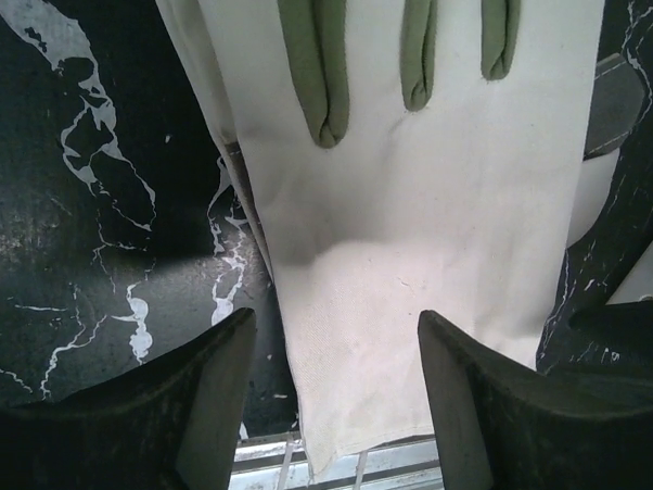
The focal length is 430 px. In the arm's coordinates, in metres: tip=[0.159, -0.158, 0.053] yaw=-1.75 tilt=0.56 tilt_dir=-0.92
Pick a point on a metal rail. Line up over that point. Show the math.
Metal rail: pixel (325, 489)
Going straight down, the gripper lands at: (312, 284)
Offset right in the picture ≈ 0.010 m
Offset up in the picture ≈ -0.159 m
Picture right, in the arm's axes = (cos(yaw), sin(yaw)) = (cos(-1.75), sin(-1.75)) = (-0.178, -0.984)
Picture up, in the arm's axes = (-sin(yaw), cos(yaw)) = (0.984, -0.178)
Move = offset right × picture right + offset up × picture up = 0.010 × (-0.178, -0.984) + (-0.159) × (0.984, -0.178) = (-0.158, 0.018) m
Goal = tip + move = (0.159, -0.158) + (-0.158, 0.018) = (0.001, -0.140) m
Length of the move = √((-0.158)² + 0.018²) = 0.159 m
Lined up before moving (within 0.02 m)? 0.159 ≥ 0.02, so no
